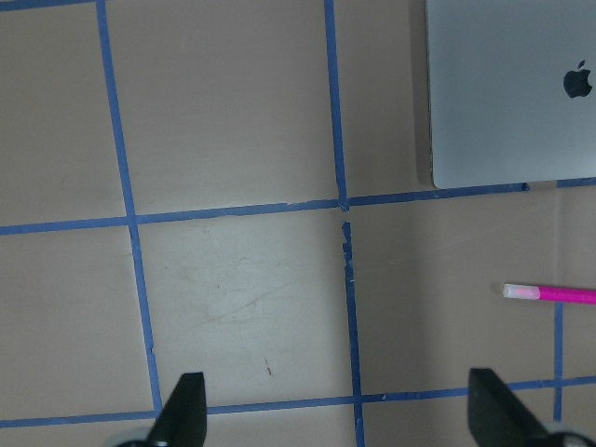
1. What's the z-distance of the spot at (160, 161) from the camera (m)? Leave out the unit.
0.480
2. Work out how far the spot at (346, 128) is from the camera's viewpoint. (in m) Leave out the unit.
0.473
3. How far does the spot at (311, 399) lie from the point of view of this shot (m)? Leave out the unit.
0.523
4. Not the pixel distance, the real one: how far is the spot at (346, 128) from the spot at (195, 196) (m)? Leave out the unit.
0.185
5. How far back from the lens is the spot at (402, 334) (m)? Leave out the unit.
0.509
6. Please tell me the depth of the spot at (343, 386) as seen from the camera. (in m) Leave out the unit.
0.520
